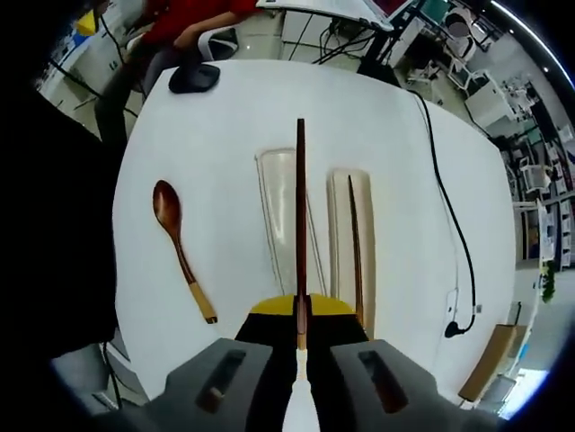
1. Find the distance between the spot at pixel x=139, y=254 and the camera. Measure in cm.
~18.6 centimeters
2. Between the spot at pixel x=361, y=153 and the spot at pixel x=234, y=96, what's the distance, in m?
~0.219 meters
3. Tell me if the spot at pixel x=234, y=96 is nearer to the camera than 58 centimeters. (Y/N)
Y
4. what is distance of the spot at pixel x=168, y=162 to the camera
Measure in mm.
~216 millimeters
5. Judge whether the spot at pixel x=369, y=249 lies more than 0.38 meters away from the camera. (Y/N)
N
